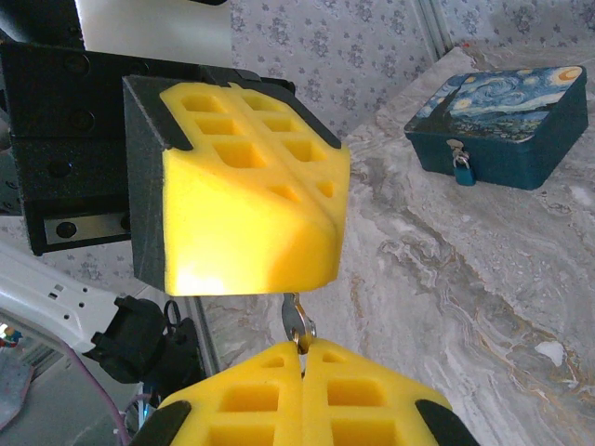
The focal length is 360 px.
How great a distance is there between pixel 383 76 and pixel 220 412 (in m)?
0.840

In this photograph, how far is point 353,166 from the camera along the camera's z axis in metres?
0.650

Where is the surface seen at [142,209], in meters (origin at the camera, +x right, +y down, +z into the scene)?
(-0.038, -0.003, 0.089)

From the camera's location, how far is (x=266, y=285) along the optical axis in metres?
0.076

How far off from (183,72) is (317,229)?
0.079 metres

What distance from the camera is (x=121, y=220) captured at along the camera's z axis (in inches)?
5.27

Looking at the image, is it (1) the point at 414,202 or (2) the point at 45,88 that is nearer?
(2) the point at 45,88

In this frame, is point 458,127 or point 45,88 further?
point 458,127

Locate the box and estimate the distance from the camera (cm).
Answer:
[502,121], 40.8 cm

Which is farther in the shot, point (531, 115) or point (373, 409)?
point (531, 115)

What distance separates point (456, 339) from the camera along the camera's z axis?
0.348 meters

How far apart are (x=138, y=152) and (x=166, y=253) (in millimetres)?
26

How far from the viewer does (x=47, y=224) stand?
119 mm

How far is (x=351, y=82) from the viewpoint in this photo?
0.773 meters

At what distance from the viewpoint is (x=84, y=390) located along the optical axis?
2.044ft

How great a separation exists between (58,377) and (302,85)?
0.754 metres

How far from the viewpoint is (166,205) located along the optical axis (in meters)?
0.074

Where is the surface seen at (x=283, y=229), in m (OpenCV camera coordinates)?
(-0.003, 0.001, 0.071)

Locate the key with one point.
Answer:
[297,325]
